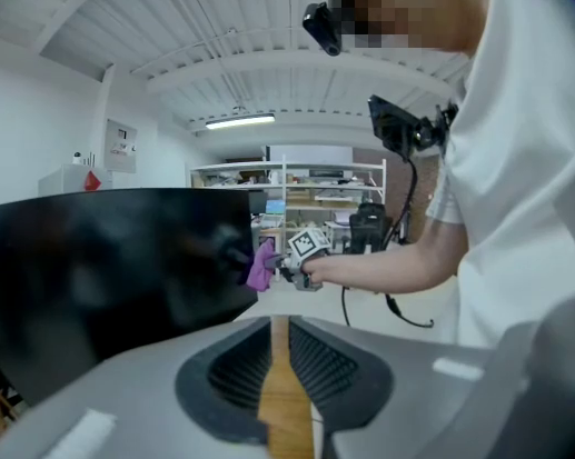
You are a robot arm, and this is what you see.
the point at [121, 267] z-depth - 0.18 m.
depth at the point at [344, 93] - 2.15 m.
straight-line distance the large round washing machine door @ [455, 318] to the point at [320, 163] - Can't see any large round washing machine door.
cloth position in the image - [263, 267]
